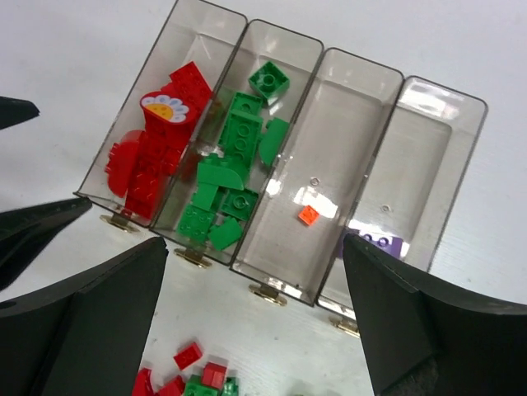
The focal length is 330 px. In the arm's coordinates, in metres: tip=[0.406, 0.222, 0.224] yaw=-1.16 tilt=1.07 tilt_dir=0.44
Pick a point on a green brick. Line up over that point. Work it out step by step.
Green brick: pixel (269, 82)
Where the gripper would land: (270, 255)
Gap right in the image ≈ 0.002 m
Gap up in the image ≈ 0.181 m
Image right, in the arm's axes = (cos(yaw), sin(yaw)) = (cos(-1.16), sin(-1.16)) = (0.399, -0.917)
Image up, in the arm's axes = (-sin(yaw), cos(yaw)) = (0.917, 0.399)
Move = gap right * image right + gap up * image up = 0.002 * (0.399, -0.917) + 0.181 * (0.917, 0.399) = (0.167, 0.070) m
New position = tip + move = (0.406, 0.222) + (0.167, 0.070) = (0.573, 0.292) m
Length of the move = sqrt(0.167^2 + 0.070^2) = 0.181 m
Lined up already (within 0.02 m)? 0.181 >= 0.02, so no
